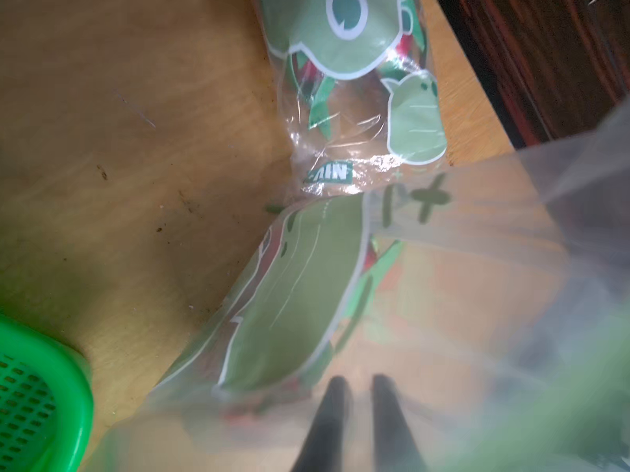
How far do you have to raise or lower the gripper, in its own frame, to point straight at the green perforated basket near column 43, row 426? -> 5.5 inches down
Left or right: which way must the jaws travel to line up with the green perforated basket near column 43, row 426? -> left
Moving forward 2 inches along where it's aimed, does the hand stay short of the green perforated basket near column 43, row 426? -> Yes
